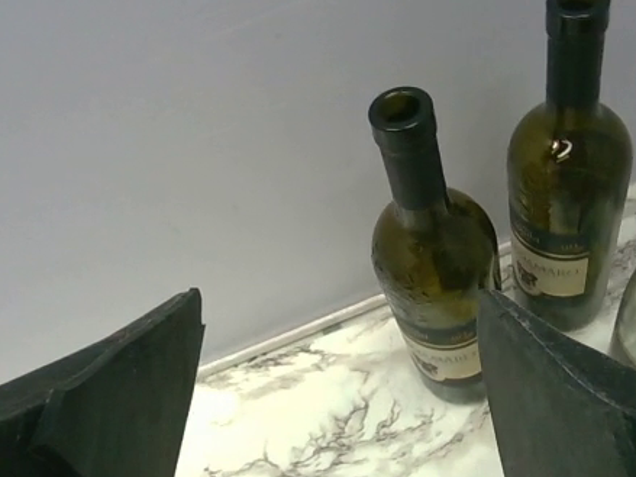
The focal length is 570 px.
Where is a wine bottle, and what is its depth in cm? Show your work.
Position in the image: (570, 150)
Edges: (510, 143), (630, 166)
Size in pixels = √((630 − 510)² + (166 − 143)²) = 122 px
True size ≈ 7.1 cm
Distance from the camera = focal length × true size / size in pixels = 570 × 7.1 / 122 = 33.2 cm
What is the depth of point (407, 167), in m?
0.27
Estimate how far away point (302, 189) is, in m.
0.42
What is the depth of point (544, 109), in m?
0.33
